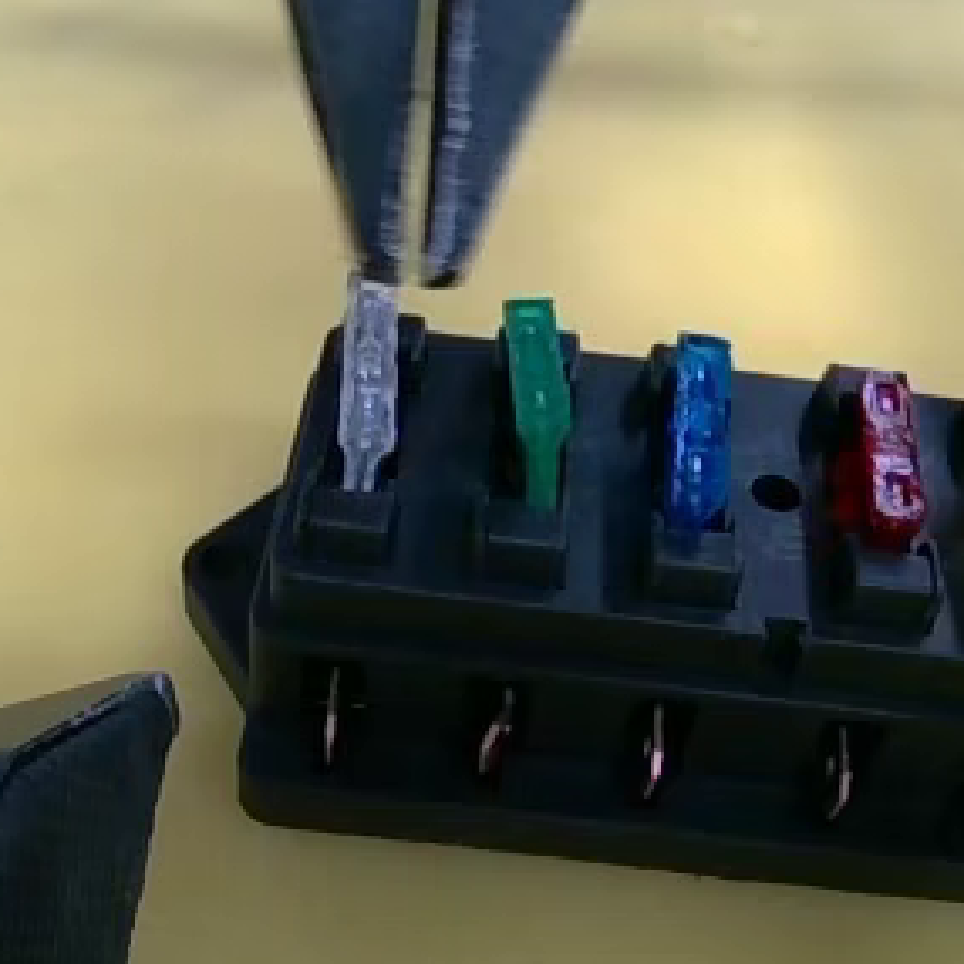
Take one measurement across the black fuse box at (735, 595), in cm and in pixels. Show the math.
Physical size: about 4.9 cm
Edge pixels: (704, 871), (761, 375)
Apparent size = sqrt((761 - 704)^2 + (871 - 375)^2) = 499 px
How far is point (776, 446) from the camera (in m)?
0.129
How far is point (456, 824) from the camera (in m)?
0.128
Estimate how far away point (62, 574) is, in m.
0.144
